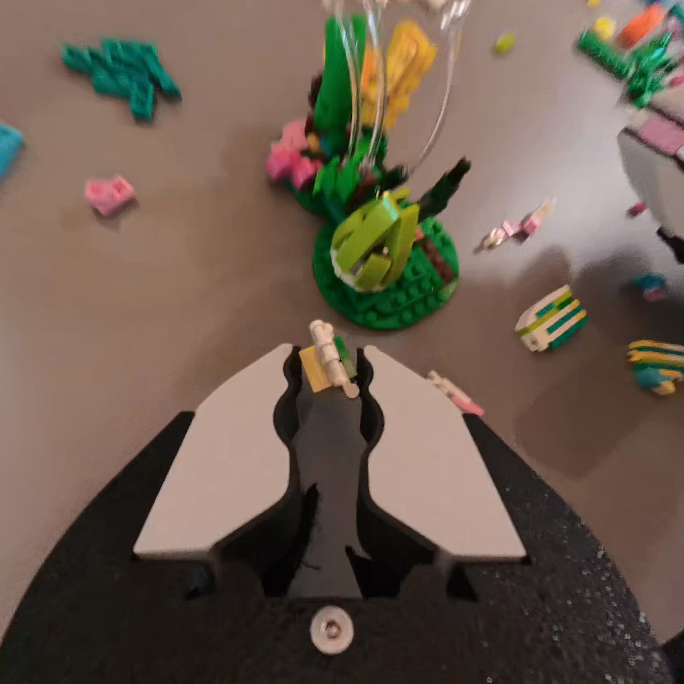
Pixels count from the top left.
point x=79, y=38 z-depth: 7 in
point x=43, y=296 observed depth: 5 in
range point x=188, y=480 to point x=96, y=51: 8 in
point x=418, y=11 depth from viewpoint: 10 in
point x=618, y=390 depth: 8 in
